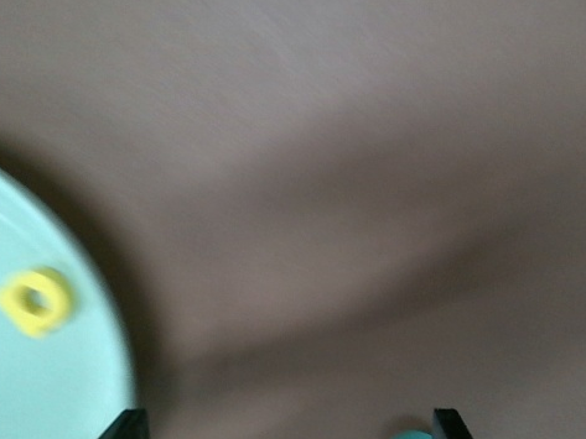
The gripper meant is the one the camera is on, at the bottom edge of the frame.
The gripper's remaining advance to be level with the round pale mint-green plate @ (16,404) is 0.037m.
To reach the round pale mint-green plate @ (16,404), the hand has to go left.
